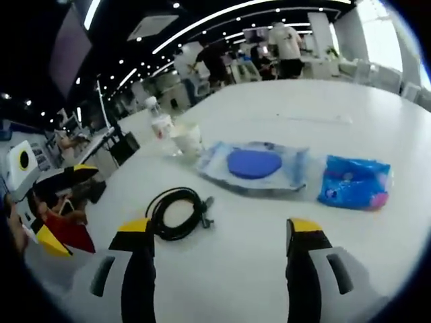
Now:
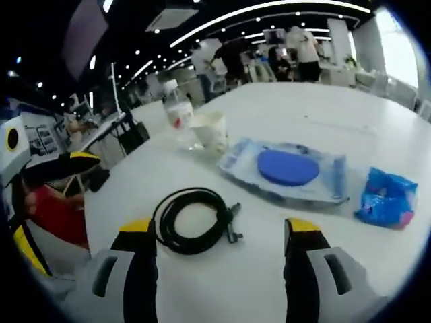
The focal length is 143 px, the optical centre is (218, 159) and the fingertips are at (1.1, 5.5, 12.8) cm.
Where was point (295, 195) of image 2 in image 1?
[257, 186]
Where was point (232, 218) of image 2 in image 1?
[206, 209]
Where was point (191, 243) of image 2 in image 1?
[175, 230]
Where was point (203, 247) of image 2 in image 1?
[183, 233]
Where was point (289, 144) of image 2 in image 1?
[257, 142]
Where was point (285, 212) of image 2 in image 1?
[249, 201]
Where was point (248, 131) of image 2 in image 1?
[223, 134]
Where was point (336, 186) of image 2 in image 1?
[295, 175]
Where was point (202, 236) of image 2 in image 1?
[183, 224]
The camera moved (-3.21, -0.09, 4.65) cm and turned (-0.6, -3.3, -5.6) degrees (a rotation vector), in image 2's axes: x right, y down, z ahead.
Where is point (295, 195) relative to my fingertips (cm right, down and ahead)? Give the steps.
Match in image 1: (257, 186)
Lens distortion: too large to triangulate
Depth by eye ≈ 16.3 cm
Right of the camera ≈ 10.0 cm
Down from the camera ≈ 4.8 cm
Offset = (right, down, depth) - fingertips = (10.0, 4.8, 16.3) - (1.1, 5.5, 12.8) = (8.9, -0.7, 3.5) cm
Would closing now pinch that exact spot? no
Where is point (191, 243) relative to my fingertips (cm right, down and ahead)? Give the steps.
Match in image 1: (175, 230)
Lens distortion: large, but it has little effect on this depth
Without the rotation = (175, 230) rotated by (0.6, 3.3, 5.6) degrees = (178, 223)
Parallax in y = 223 - 243 = -20 px
Pixels from centre = 223 - 159 = 64 px
Depth = (focal length × move down - pixels from centre × move ahead) / parallax = (143 × (-0.09) - 64 × 4.65) / (-20) = (-12.87 - 297.6) / (-20) = -310.47 / (-20) = 15.5 cm
Right of the camera ≈ -3.4 cm
Down from the camera ≈ 10.6 cm
Offset = (right, down, depth) - fingertips = (-3.4, 10.6, 15.5) - (1.1, 5.5, 12.8) = (-4.5, 5.1, 2.7) cm
Would closing now pinch that exact spot? no
